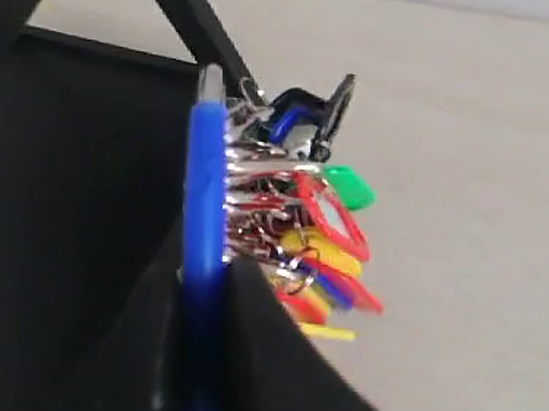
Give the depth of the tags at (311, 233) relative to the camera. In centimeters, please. 33.4
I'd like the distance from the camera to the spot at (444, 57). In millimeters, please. 367
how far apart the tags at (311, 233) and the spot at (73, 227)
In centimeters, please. 13.0
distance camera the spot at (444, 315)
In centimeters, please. 30.5
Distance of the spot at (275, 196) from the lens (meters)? 0.343
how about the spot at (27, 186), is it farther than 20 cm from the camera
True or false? true
